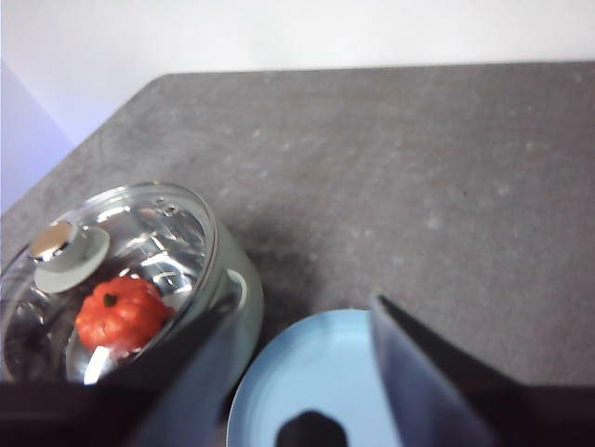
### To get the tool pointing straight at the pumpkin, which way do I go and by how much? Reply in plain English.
You'd go 167 millimetres to the left and 148 millimetres down.

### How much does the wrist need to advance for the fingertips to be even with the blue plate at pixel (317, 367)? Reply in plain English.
Around 212 millimetres forward.

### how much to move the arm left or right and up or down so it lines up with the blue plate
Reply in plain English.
Move 13 millimetres to the right and 205 millimetres down.

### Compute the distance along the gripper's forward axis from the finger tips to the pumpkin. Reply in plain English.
Still 217 millimetres.

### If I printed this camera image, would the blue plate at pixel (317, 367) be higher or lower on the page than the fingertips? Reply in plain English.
In the camera image, the blue plate at pixel (317, 367) appears lower than the fingertips.

